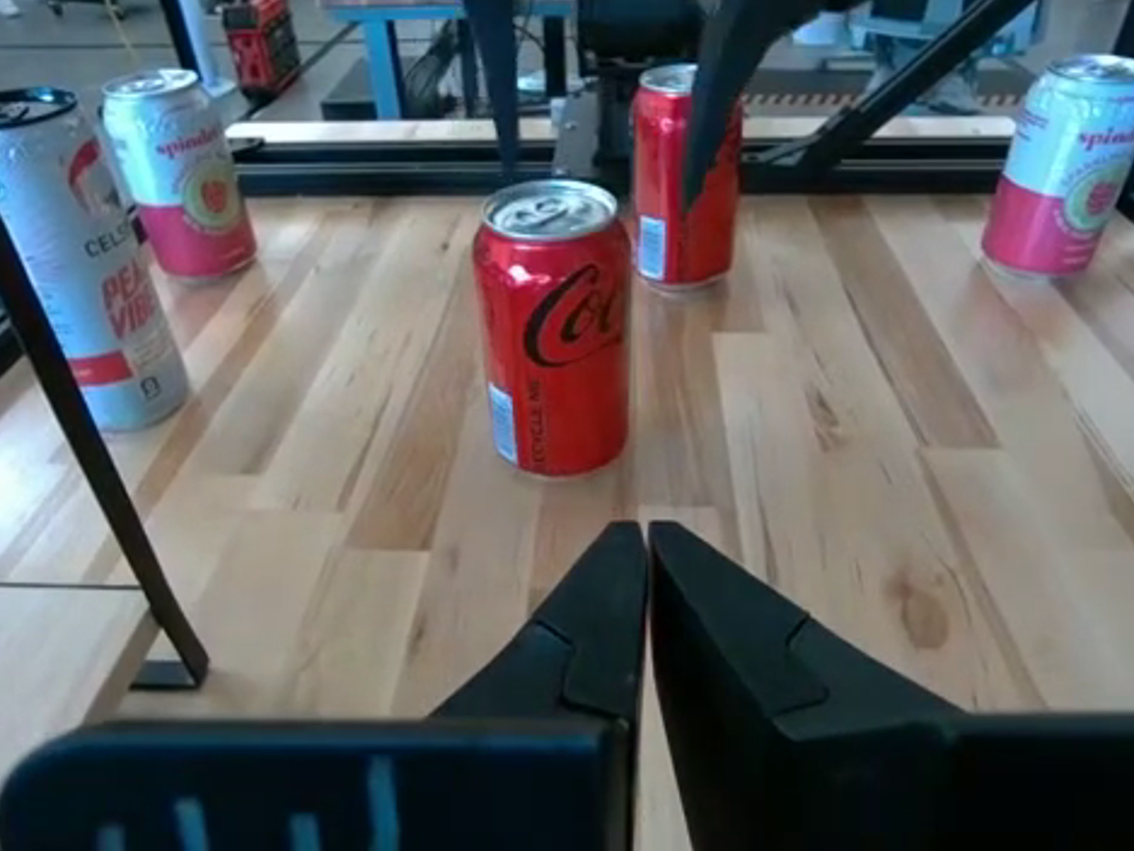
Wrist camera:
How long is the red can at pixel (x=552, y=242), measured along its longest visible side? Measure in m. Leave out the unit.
0.130
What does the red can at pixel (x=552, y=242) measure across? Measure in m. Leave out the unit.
0.060
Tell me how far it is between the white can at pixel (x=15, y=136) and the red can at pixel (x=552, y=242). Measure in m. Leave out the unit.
0.224
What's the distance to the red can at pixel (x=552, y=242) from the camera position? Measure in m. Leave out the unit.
0.295
